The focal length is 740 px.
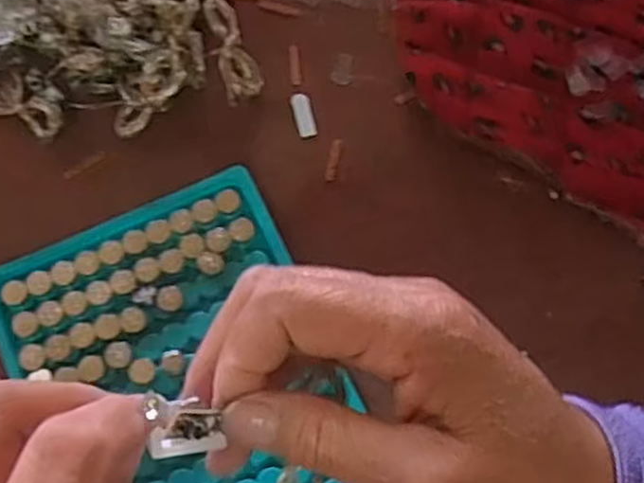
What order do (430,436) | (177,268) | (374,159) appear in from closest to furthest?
(430,436), (177,268), (374,159)

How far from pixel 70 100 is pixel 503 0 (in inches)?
8.93

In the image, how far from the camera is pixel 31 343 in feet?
1.048

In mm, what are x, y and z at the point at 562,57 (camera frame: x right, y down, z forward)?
(120, -92, 376)

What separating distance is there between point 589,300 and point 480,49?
13.5cm

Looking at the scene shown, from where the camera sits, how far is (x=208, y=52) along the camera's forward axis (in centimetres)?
37.7

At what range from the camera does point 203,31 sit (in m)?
0.376

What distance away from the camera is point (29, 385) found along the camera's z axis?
209 mm

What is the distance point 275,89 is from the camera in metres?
0.377

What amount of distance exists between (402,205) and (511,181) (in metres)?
0.054

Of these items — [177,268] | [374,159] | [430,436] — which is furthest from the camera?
[374,159]

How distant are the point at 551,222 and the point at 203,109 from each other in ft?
0.590

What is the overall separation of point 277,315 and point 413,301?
0.126 ft

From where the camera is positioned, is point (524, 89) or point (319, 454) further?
point (524, 89)

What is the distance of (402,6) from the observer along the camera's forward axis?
381 mm

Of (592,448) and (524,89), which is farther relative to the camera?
(524,89)

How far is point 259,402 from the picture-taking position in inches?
8.62

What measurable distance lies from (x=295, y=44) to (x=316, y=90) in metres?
0.029

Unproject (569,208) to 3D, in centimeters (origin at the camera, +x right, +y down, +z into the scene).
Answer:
(11.8, -1.5, 35.5)

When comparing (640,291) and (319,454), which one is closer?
(319,454)

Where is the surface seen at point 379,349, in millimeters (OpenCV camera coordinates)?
(16, 30, 204)

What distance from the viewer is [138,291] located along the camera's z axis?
12.91 inches

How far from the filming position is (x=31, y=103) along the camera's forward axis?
36.0 cm
